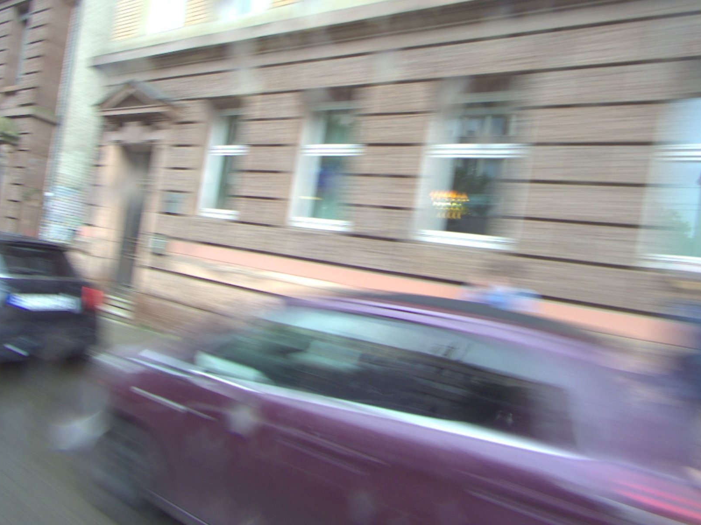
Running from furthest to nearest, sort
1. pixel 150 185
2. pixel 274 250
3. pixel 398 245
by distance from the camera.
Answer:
pixel 150 185 → pixel 274 250 → pixel 398 245

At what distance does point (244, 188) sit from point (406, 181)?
272cm

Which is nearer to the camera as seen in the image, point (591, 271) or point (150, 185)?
point (591, 271)

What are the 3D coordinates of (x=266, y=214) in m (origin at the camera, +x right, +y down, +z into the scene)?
(-1.29, -0.71, 6.55)

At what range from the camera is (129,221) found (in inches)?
338

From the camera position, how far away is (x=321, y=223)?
21.6ft

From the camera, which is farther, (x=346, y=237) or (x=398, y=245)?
(x=346, y=237)

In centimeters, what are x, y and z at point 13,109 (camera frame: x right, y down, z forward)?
(-857, -374, 1076)

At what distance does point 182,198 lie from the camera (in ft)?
24.7

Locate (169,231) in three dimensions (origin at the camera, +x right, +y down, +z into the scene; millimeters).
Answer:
(-3227, -530, 7578)

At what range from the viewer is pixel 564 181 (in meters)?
4.69

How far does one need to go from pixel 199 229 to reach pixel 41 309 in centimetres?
310

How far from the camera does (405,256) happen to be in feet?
17.9

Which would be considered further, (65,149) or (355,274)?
(65,149)

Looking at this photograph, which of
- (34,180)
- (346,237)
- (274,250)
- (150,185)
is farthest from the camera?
(34,180)

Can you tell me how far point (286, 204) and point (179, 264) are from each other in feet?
7.26

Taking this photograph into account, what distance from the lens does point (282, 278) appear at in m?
6.30

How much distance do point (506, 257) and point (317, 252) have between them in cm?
248

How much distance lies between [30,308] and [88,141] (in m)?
9.11

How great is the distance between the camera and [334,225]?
21.3 ft

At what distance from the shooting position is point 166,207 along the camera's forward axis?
7.60m

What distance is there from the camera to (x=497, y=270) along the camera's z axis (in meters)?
4.61

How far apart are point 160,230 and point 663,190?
7.27m
